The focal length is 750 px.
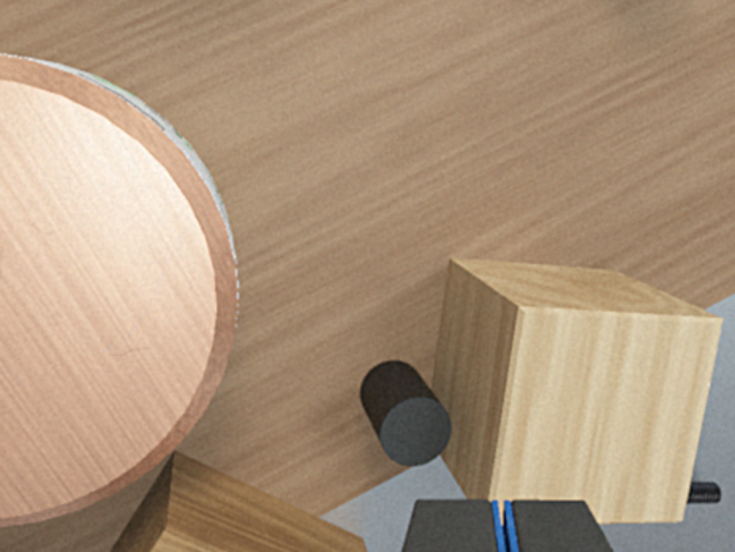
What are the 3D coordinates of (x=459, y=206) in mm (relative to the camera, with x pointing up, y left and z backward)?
(17, -22, -179)

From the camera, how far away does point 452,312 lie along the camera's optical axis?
176 millimetres

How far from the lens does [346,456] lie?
7.43 inches

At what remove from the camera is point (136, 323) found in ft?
0.45

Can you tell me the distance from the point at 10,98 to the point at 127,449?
0.211 feet

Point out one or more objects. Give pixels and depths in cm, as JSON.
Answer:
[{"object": "can", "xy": [48, 288], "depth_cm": 13.1}, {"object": "cap", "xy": [405, 413], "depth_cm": 16.2}, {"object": "cube", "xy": [572, 388], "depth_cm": 14.5}]

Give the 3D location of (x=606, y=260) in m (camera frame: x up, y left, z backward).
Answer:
(0.004, -0.062, -0.191)

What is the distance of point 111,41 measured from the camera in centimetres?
15.6

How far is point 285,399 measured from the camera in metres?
0.18

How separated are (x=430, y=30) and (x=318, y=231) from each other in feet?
0.17

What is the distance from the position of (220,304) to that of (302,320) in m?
0.04

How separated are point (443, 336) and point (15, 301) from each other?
9.3cm

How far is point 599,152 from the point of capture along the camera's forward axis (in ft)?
0.60

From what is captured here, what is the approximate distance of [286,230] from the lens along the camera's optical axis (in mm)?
172

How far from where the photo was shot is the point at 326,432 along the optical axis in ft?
0.61
